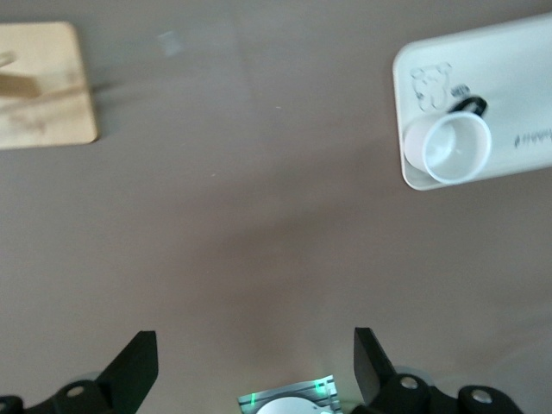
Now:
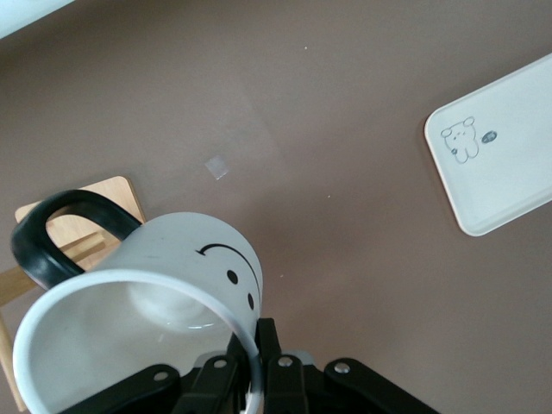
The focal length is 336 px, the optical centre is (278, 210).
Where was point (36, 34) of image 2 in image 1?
out of view
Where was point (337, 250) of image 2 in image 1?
[274, 164]
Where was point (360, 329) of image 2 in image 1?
[278, 247]
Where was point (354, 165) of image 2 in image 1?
[313, 80]
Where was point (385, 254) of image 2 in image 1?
[320, 181]
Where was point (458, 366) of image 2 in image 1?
[362, 307]
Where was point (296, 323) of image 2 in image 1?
[217, 223]
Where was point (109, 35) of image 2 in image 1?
out of view
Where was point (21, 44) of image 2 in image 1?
out of view
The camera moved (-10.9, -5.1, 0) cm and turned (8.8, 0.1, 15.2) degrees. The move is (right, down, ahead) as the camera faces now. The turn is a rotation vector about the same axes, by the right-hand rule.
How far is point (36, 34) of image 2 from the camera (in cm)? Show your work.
Match in image 1: out of view, so can't triangulate
Depth ≈ 44.4 cm
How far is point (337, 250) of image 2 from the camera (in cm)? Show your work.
Match in image 1: (274, 164)
Lens distortion: small
With the camera's turn undone = (274, 164) rotated by (-8.8, -0.1, -15.2) degrees = (268, 218)
Shift in x = 268 - 337 = -69 px
Pixels from centre = 268 - 278 = -10 px
Depth = (focal length * move right - pixels from centre * move ahead) / shift = (336 * (-10.9) - (-10) * 0) / (-69) = (-3662.4 - 0) / (-69) = -3662.4 / (-69) = 53.1 cm
